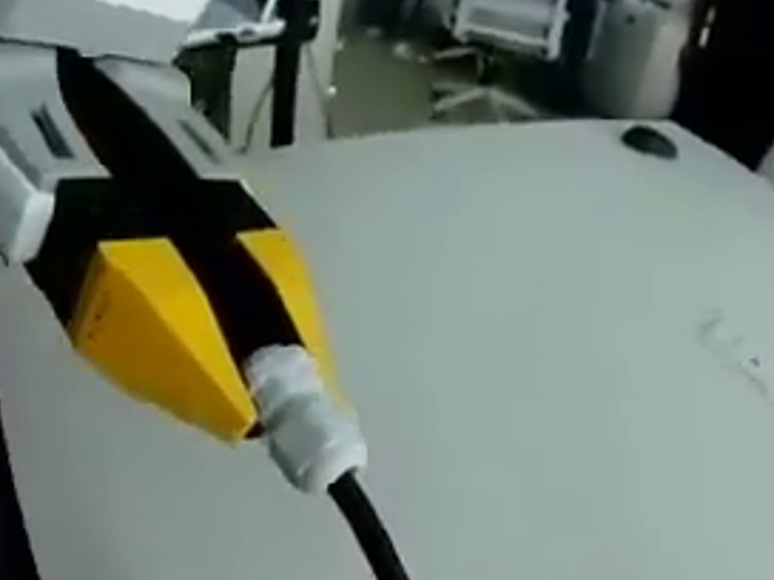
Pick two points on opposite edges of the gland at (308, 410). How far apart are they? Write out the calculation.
Real size ≈ 1.8 cm
Endpoints: (263, 441), (333, 393)
Size in pixels = √((333 − 263)² + (441 − 393)²) = 85 px
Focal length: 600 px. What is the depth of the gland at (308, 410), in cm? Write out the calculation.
Depth = focal length × real size ÷ size in pixels = 600 × 1.8 ÷ 85 = 12.7 cm
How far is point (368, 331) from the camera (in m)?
0.45
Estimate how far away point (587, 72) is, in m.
3.26
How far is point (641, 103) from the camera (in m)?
3.18
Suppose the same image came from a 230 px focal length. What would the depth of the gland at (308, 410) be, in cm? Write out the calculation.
Depth = focal length × real size ÷ size in pixels = 230 × 1.8 ÷ 85 = 4.9 cm
